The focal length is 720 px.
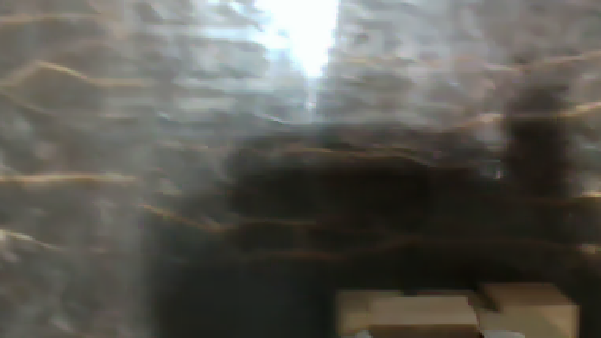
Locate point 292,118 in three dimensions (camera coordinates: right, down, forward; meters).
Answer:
(-0.003, -0.022, 0.306)

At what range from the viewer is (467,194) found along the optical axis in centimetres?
31.2

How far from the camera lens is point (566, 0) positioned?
11.84 inches

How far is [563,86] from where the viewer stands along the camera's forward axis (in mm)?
306

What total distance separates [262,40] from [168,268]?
0.351 ft

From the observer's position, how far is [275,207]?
31.1 centimetres

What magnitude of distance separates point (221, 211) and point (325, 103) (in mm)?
65

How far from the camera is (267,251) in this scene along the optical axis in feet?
1.031

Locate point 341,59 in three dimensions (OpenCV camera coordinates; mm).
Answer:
(17, -46, 302)

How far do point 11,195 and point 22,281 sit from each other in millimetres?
38

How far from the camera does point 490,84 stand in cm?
30.5

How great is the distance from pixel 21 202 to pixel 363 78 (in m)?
0.156

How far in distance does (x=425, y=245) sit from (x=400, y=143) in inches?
1.83

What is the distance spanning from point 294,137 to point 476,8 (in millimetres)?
93

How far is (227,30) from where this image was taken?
0.300 metres

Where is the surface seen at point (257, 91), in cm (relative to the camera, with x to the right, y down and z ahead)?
(-1.8, -3.3, 30.4)

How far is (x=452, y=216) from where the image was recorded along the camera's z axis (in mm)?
313

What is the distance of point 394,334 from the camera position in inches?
7.22
